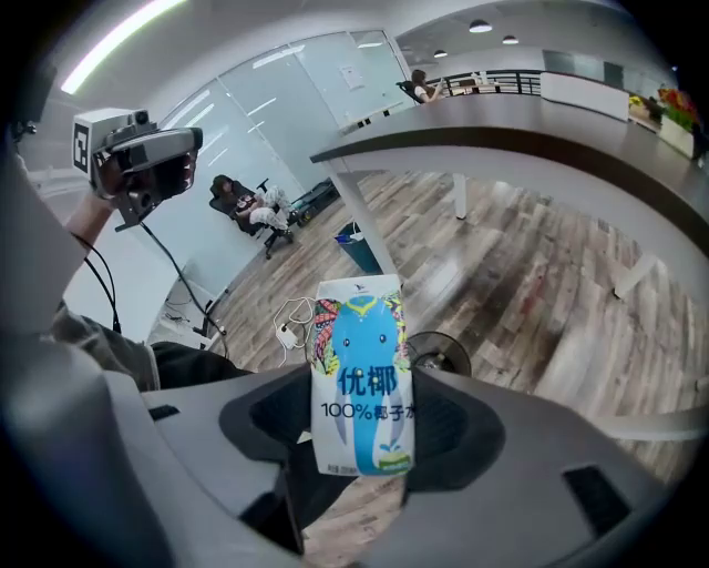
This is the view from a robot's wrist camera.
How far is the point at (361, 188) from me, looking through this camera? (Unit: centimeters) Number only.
206.9
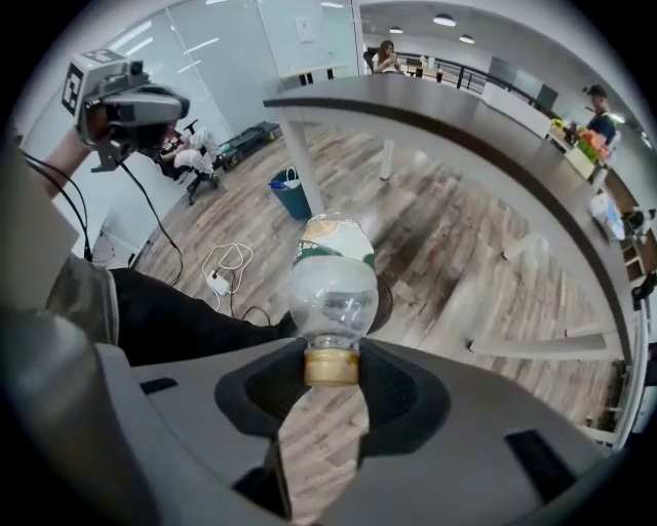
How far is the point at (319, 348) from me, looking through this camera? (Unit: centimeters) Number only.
9.3
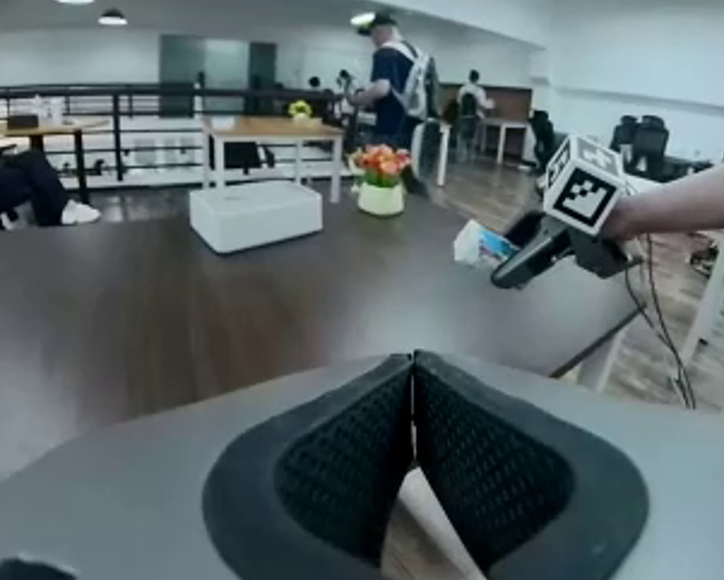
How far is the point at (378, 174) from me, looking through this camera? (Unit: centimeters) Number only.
95.2
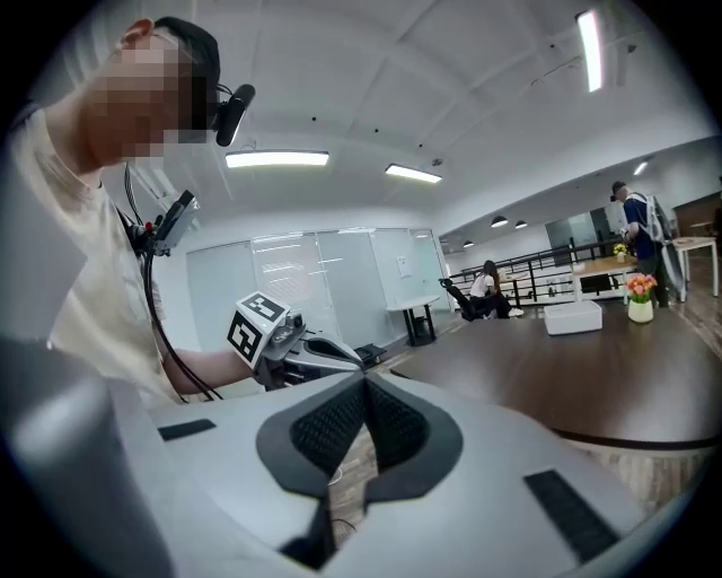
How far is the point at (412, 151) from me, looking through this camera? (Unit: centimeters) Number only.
283.3
